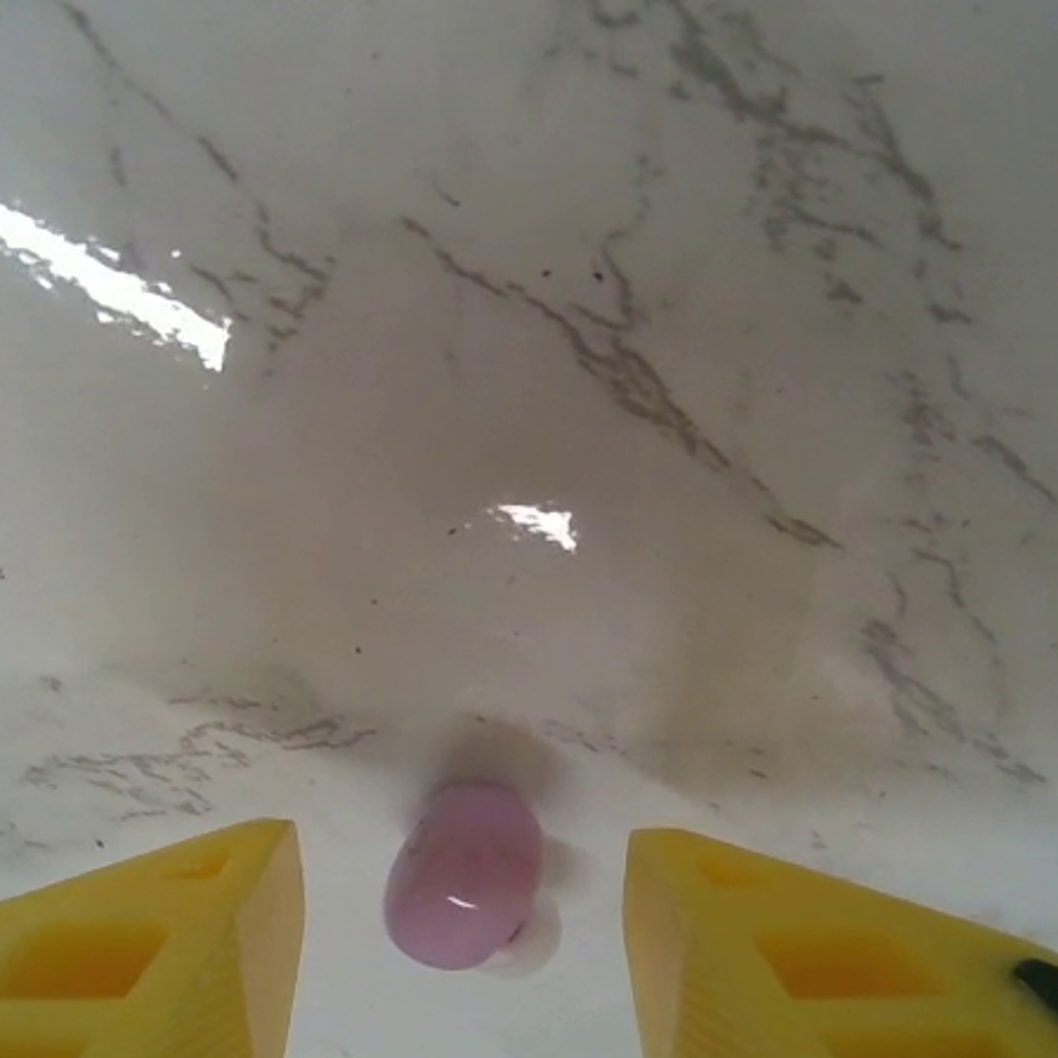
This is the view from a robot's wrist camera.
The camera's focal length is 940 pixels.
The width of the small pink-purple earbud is 1.5 cm.
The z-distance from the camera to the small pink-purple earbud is 9.5 cm.
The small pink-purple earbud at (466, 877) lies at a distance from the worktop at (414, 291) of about 5.9 cm.
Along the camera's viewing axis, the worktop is 7.4 cm out.
